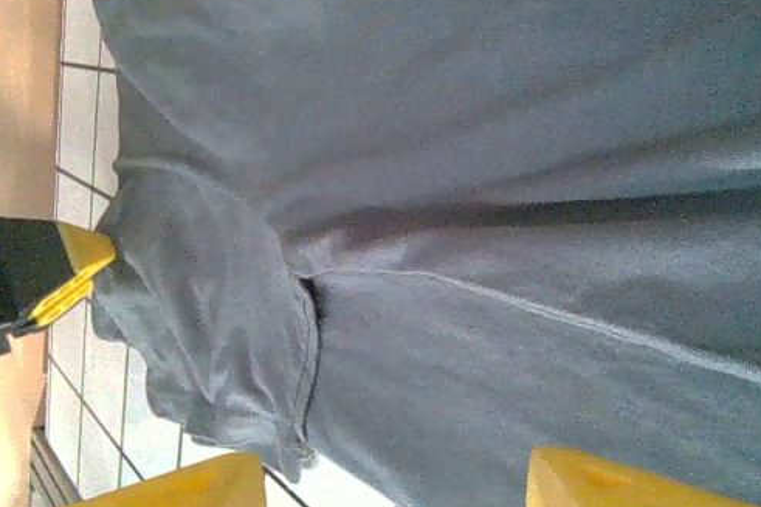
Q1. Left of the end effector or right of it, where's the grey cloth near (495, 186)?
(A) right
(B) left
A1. A

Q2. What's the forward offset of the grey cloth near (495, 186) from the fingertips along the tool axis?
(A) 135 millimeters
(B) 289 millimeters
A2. A

